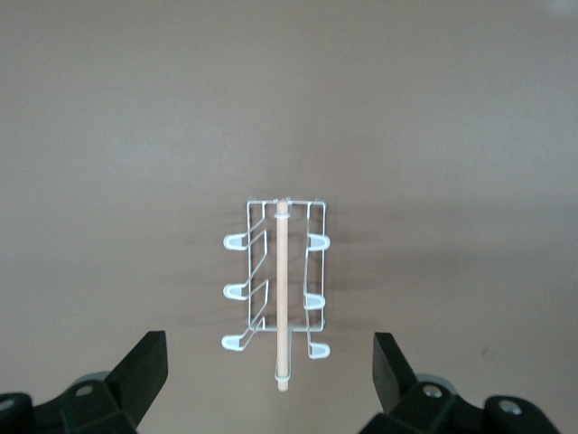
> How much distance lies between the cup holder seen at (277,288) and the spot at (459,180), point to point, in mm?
370
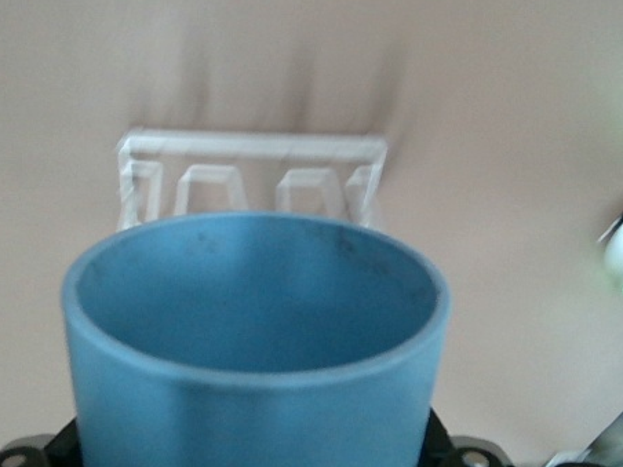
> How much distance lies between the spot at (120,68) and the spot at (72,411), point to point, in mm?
528
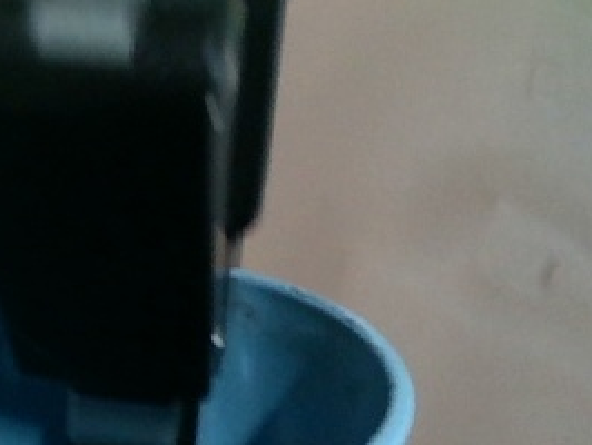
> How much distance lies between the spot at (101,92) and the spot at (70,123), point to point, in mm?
4
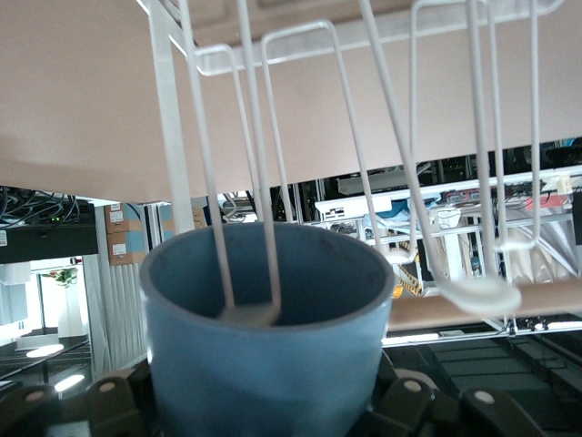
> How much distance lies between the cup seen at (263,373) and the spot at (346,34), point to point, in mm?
223
